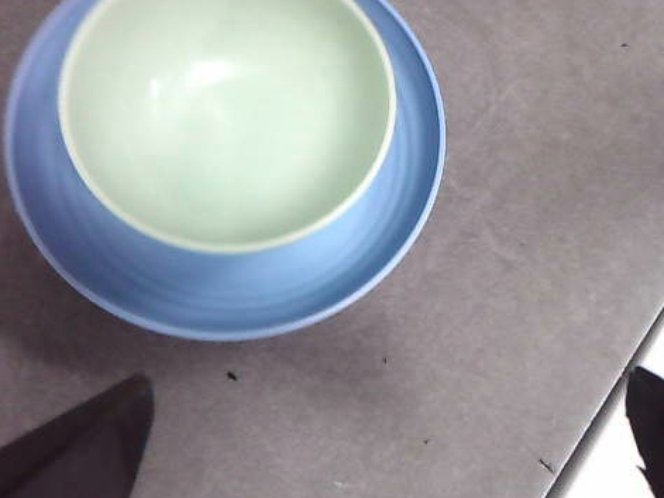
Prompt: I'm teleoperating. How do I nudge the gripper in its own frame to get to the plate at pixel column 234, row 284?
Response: left by 0.074 m / down by 0.054 m / forward by 0.163 m

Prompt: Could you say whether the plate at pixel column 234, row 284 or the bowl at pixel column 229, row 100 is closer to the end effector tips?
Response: the plate

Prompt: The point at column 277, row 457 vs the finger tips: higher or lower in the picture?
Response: lower

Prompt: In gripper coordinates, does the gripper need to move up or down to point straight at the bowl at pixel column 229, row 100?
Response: up

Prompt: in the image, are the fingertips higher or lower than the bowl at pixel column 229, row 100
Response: lower

